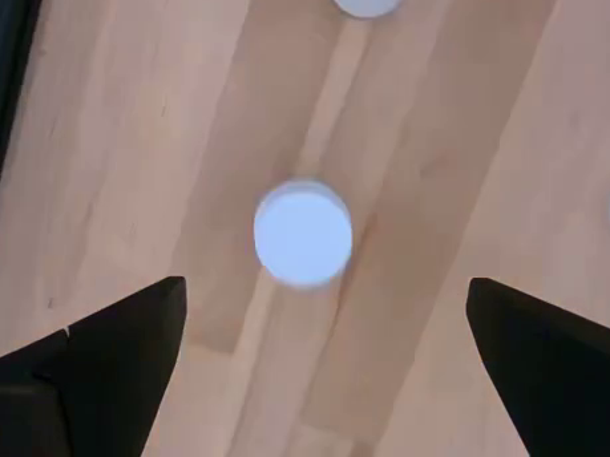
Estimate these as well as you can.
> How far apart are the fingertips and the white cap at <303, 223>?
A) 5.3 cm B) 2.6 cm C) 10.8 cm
A) 5.3 cm
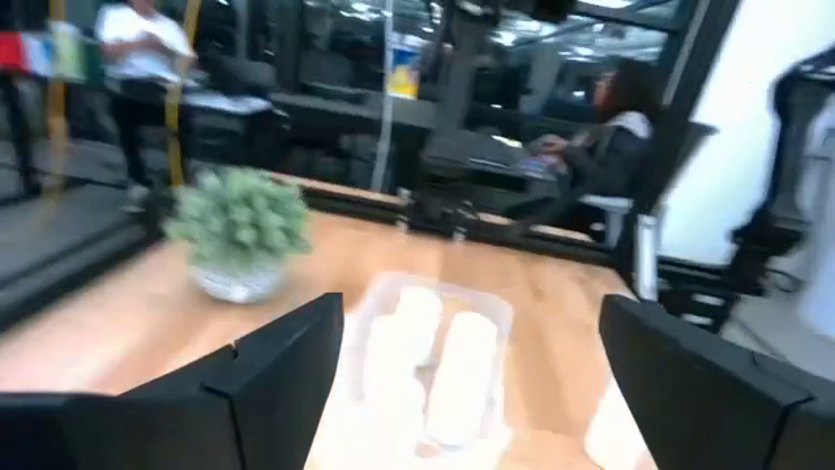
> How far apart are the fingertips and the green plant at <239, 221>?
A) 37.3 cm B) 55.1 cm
A) 37.3 cm
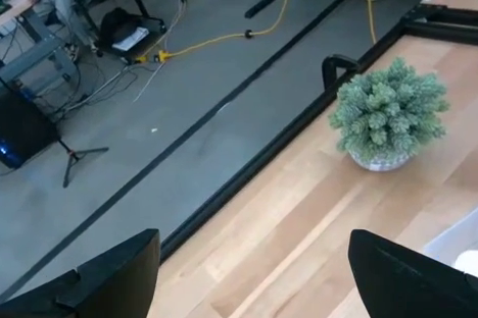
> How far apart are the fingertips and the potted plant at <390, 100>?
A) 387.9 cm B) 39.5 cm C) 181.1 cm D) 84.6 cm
B) 39.5 cm
